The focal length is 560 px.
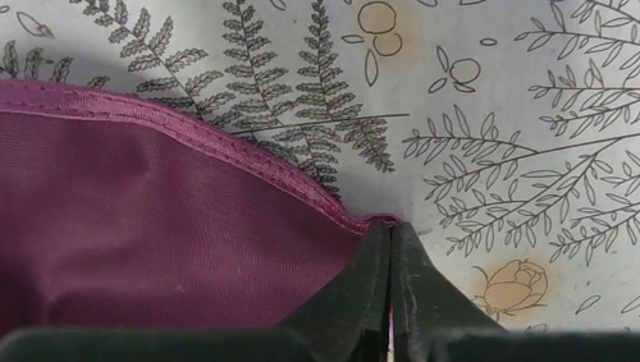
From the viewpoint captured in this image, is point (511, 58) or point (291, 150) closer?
point (511, 58)

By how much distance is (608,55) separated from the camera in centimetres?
12.0

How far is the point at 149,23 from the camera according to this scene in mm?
140

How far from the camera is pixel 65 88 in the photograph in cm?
15.0

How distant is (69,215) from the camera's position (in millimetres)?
164

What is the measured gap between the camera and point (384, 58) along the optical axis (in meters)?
0.131

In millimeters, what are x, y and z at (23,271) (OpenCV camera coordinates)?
(-85, 26, 173)

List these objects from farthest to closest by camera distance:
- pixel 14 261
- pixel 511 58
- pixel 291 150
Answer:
pixel 14 261, pixel 291 150, pixel 511 58

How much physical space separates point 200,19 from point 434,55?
57mm

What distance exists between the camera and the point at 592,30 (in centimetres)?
11.8

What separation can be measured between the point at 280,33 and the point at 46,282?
0.105 metres

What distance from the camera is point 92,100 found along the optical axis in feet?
0.489

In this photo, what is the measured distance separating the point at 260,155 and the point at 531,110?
7.0 cm

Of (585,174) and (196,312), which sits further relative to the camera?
(196,312)

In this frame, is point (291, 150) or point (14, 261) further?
point (14, 261)

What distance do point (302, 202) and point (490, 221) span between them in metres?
0.051

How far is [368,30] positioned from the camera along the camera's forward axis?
0.129 meters

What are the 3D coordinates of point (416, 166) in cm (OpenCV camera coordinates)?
(2.5, -0.4, 14.2)

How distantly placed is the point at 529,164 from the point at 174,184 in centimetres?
9.3

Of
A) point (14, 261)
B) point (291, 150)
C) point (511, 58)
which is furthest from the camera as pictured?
point (14, 261)

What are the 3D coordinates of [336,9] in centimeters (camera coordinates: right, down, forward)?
(0.4, -4.0, 12.8)

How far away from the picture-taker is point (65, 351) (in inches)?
1.43

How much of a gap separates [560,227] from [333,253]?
0.062 metres
